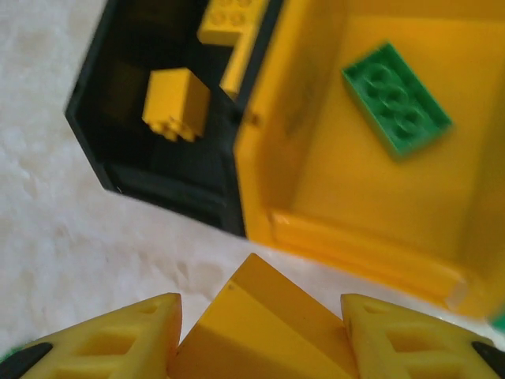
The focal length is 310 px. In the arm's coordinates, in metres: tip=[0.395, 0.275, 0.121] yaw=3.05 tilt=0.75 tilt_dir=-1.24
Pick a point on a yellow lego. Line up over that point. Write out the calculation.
Yellow lego: pixel (177, 99)
Spot straight below the gripper: (254, 310)
Gap right in the picture ≈ -0.081 m
Gap up in the picture ≈ 0.124 m
Picture right, in the arm's axes = (cos(yaw), sin(yaw)) = (cos(3.05), sin(3.05)) = (-0.996, 0.091)
Picture up, in the arm's axes = (-sin(yaw), cos(yaw)) = (-0.091, -0.996)
Move = gap right * picture right + gap up * picture up = -0.081 * (-0.996, 0.091) + 0.124 * (-0.091, -0.996) = (0.069, -0.131) m
Target = tip + move = (0.395, 0.275) + (0.069, -0.131) = (0.464, 0.144) m
Distance to move = sqrt(0.069^2 + (-0.131)^2) = 0.148 m
Lined up before moving (within 0.02 m)? 0.148 >= 0.02, so no
